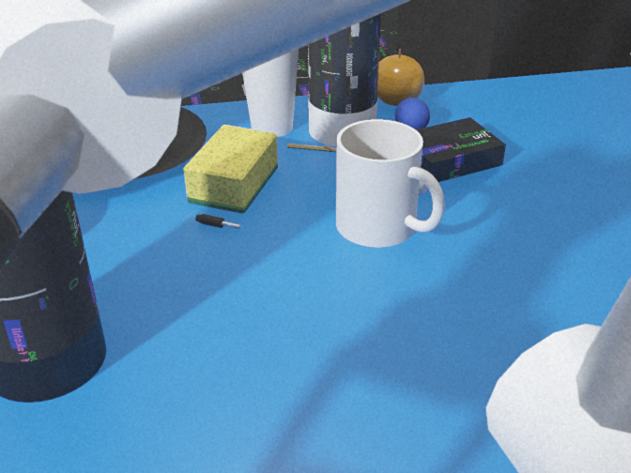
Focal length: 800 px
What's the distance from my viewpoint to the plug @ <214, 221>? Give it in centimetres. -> 74.4
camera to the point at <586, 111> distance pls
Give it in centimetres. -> 94.0
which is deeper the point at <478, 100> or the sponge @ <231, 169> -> point at <478, 100>
